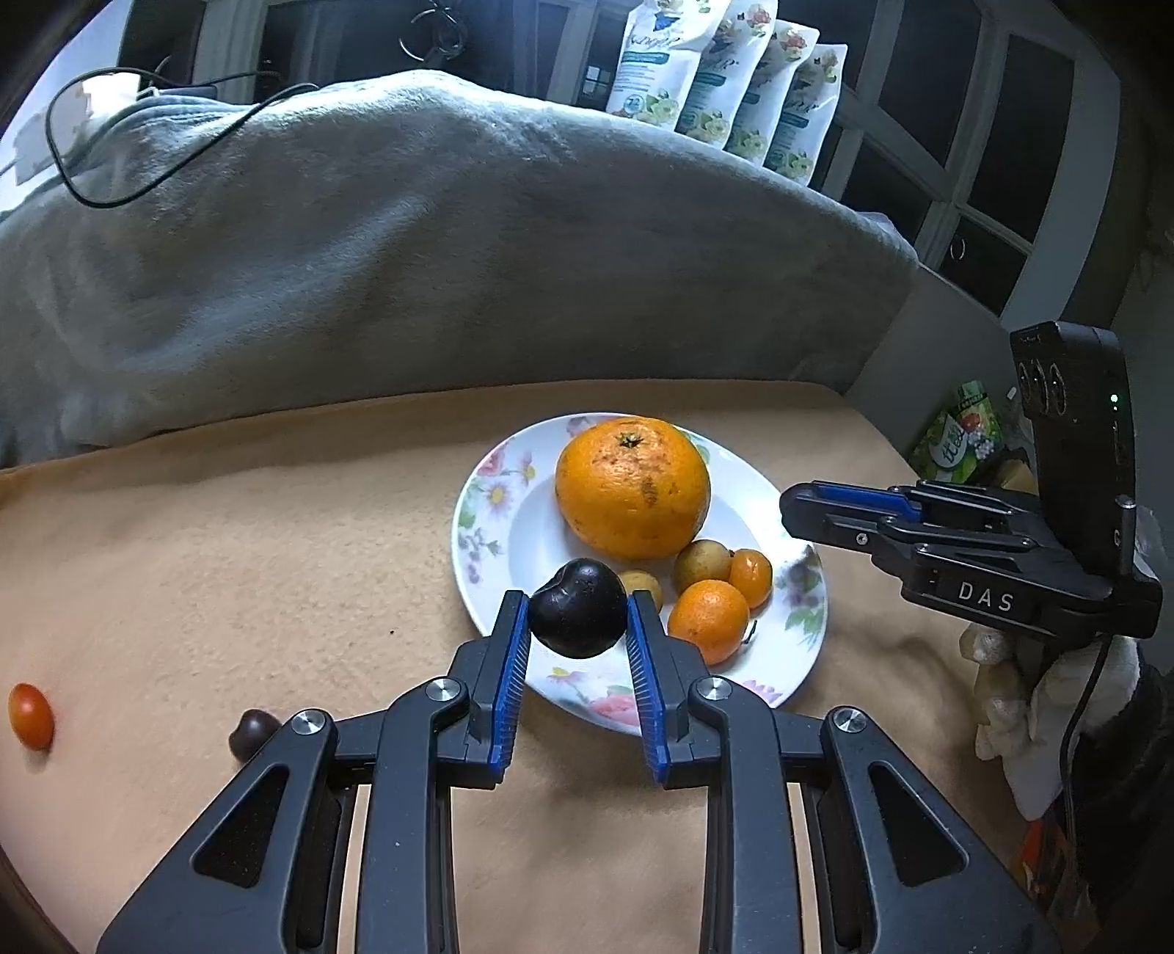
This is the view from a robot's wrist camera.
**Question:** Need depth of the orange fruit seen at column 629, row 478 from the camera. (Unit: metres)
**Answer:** 0.186 m.

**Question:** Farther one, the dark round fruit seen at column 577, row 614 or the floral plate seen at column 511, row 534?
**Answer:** The floral plate is further away.

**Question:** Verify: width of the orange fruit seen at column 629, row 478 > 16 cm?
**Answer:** No

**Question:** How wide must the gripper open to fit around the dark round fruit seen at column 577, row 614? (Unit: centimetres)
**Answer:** 2.6 cm or so.

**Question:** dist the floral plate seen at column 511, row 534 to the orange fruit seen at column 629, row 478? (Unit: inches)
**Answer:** Close to 2.4 in.

